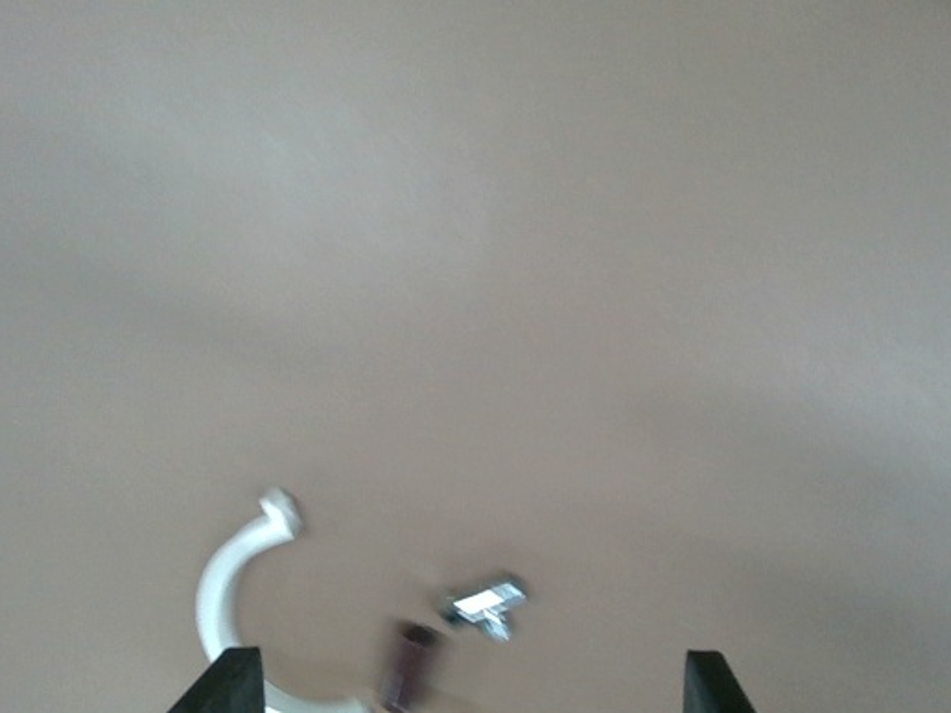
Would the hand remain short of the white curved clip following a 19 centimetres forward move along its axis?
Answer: Yes.
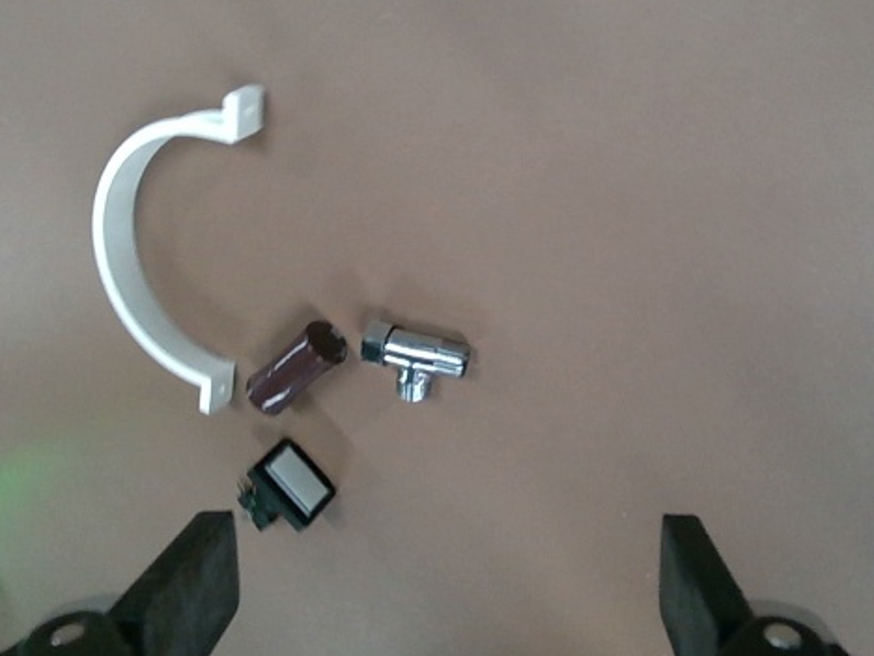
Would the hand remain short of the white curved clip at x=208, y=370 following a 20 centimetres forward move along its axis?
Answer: Yes.
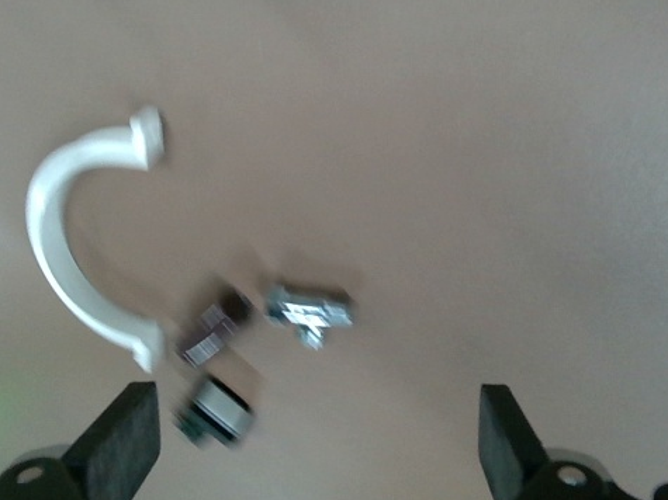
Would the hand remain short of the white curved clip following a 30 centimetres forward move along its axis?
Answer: No.
